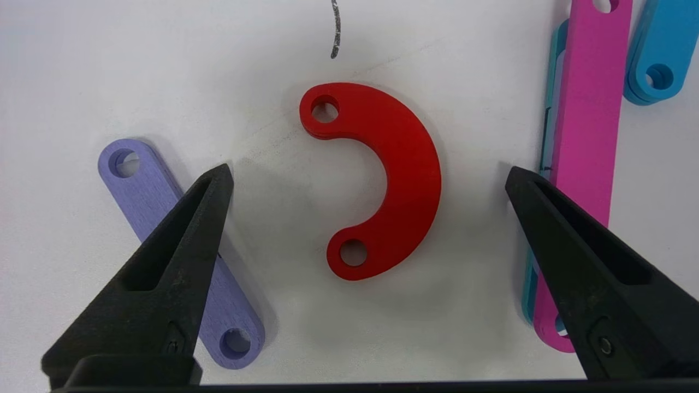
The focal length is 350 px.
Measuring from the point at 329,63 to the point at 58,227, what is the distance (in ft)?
0.378

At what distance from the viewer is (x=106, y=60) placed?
13.0 cm

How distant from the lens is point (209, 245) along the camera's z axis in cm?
9.9

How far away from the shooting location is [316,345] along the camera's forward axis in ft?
0.415

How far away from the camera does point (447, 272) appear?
13.1 cm

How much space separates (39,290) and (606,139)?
206mm

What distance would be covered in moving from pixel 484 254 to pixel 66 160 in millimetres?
158

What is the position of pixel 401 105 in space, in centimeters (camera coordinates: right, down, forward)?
(2.0, -3.1, 12.4)

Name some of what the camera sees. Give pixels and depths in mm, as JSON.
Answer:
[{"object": "purple strip", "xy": [148, 196], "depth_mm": 119}]

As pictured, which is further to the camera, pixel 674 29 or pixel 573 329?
pixel 674 29

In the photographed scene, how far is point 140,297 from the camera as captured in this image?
0.072 metres

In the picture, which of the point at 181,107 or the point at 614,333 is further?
the point at 181,107

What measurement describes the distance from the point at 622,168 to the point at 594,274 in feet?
0.275

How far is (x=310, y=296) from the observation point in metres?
0.127

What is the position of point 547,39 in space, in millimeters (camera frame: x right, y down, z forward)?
(79, -60, 136)

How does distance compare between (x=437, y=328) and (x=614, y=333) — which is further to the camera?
(x=437, y=328)

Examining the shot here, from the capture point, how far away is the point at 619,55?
0.403ft

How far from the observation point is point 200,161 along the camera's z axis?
0.129m
